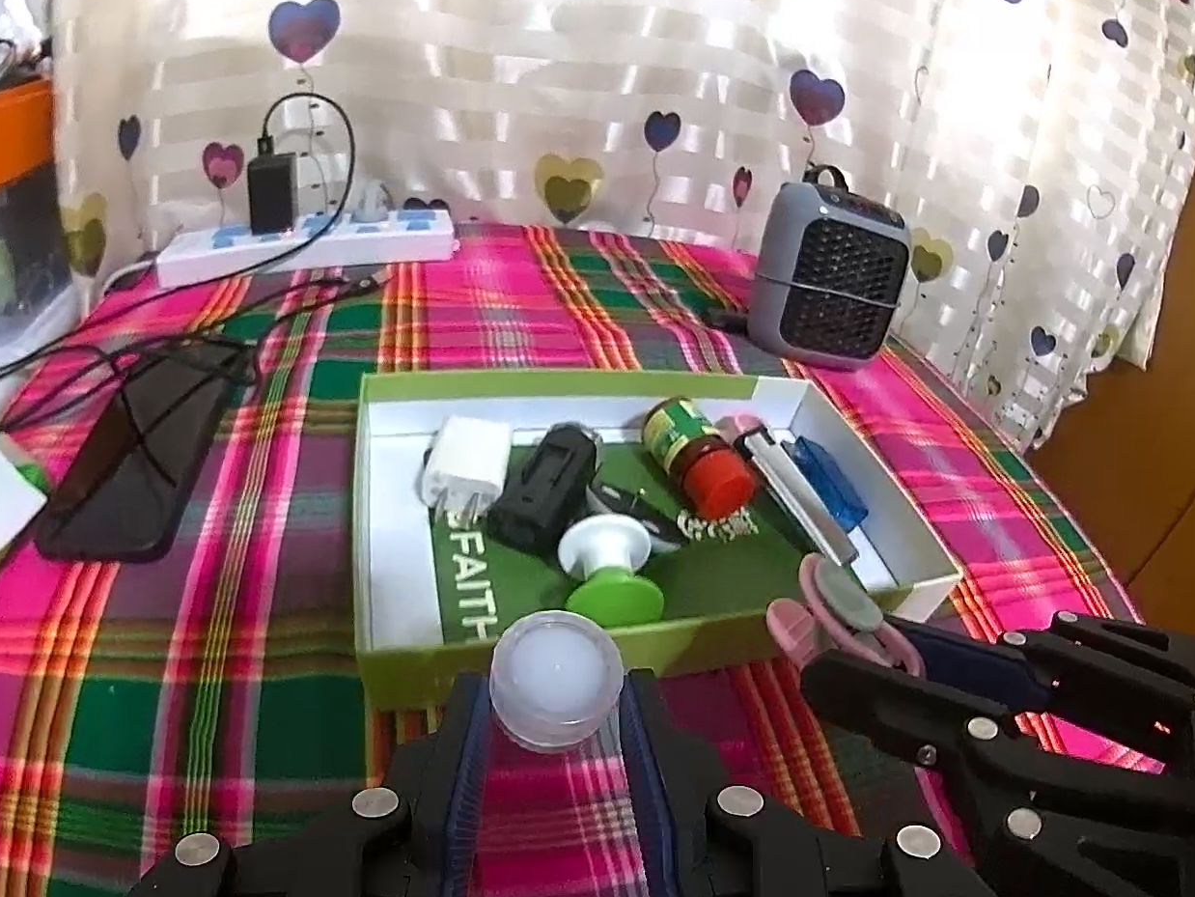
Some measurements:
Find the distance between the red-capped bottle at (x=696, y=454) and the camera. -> 25.0 cm
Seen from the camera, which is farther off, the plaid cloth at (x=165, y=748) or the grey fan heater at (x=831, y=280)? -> the grey fan heater
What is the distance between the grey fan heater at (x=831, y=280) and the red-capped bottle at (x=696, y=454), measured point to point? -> 21.0 cm
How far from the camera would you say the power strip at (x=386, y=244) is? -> 42.1 cm
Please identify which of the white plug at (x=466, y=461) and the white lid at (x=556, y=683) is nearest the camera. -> the white lid
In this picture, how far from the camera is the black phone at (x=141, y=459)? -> 23.2 cm
